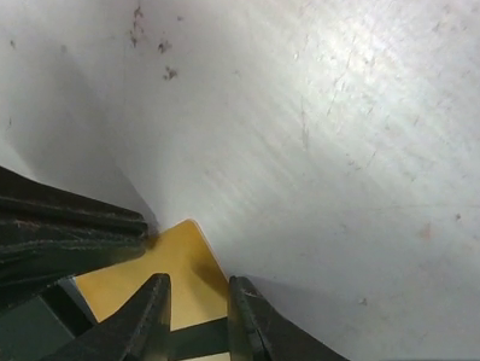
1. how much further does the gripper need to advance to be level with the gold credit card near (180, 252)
The gold credit card near (180, 252) is 1.6 cm ahead.
